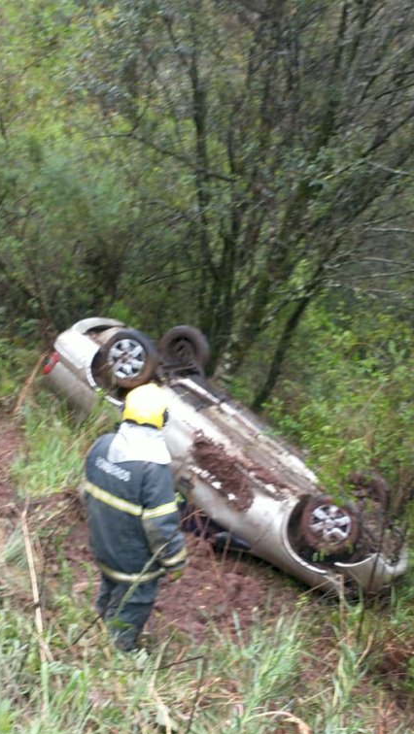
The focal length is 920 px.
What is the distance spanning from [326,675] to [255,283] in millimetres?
5224

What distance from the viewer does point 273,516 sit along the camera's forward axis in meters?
6.44

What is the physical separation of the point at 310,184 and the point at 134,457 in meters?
4.48

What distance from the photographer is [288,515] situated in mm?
6403

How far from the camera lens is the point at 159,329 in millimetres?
10551

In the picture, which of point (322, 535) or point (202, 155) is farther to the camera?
point (202, 155)

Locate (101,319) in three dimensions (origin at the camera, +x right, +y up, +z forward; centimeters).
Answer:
(-95, 42, 835)

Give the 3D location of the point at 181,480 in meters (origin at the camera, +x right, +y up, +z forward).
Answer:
(-0.19, -0.85, 6.83)

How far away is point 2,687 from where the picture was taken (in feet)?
10.6

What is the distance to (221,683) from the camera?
14.2ft

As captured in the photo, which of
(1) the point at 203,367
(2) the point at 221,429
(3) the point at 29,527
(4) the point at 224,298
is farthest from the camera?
(4) the point at 224,298

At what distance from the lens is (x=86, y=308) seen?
10488 mm

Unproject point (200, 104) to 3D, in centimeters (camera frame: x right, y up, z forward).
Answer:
(-6, 262, 943)

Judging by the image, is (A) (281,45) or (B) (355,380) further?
(A) (281,45)

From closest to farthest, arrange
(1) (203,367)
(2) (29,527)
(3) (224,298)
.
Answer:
(2) (29,527)
(1) (203,367)
(3) (224,298)

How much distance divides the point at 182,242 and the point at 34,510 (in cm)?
487

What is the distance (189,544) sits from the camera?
22.3 ft

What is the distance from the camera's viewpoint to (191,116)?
9568 millimetres

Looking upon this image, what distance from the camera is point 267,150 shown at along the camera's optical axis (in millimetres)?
8937

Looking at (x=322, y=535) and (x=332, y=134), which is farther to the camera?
(x=332, y=134)

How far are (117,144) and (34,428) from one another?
3970 mm

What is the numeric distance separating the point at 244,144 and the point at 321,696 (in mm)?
6202

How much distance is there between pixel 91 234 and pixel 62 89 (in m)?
1.51
